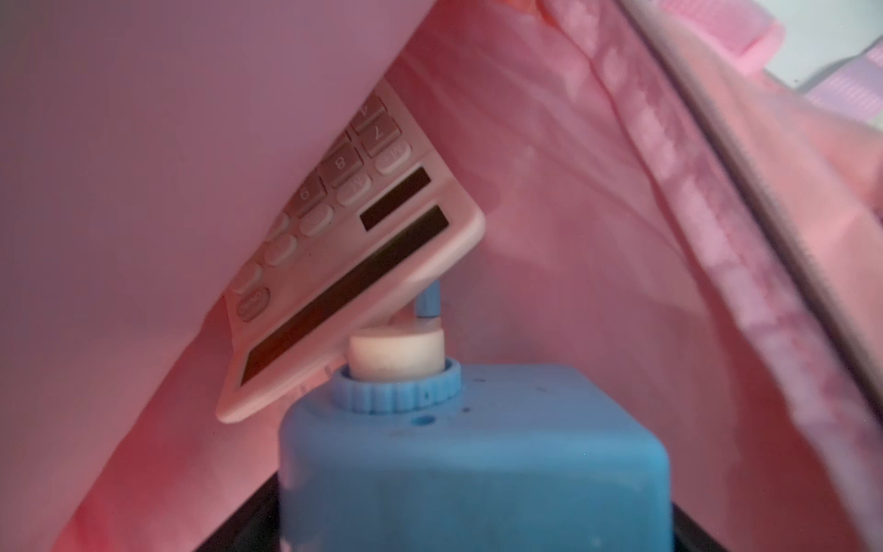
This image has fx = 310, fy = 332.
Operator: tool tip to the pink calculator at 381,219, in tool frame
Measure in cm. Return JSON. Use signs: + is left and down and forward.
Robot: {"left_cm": 2.0, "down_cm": -6.1, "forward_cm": 3.9}
